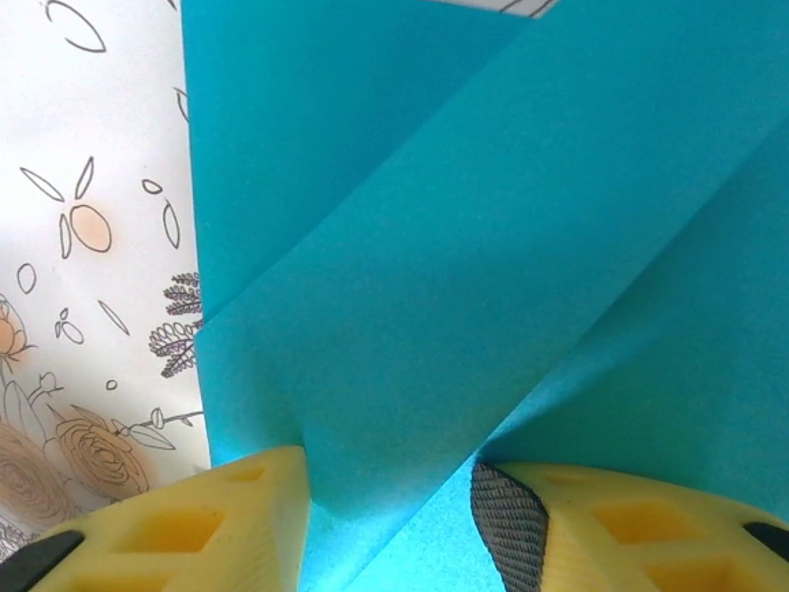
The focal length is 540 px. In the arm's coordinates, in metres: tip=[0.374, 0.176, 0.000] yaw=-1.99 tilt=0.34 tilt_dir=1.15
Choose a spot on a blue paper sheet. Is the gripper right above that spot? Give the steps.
Blue paper sheet: at (420, 274)
Where the gripper would land: (411, 466)
Gap right in the image ~ 0.003 m
Gap up in the image ~ 0.040 m
Image right, in the arm's axes = (cos(yaw), sin(yaw)) = (cos(-1.99), sin(-1.99)) = (-0.407, -0.913)
Image up, in the arm's axes = (-sin(yaw), cos(yaw)) = (0.913, -0.407)
Move = gap right * image right + gap up * image up = 0.003 * (-0.407, -0.913) + 0.040 * (0.913, -0.407) = (0.035, -0.019) m
New position = tip + move = (0.374, 0.176) + (0.035, -0.019) = (0.409, 0.157) m
Length of the move = sqrt(0.035**2 + (-0.019)**2) = 0.040 m
Lined up (within 0.02 m)? 0.040 >= 0.02, so no
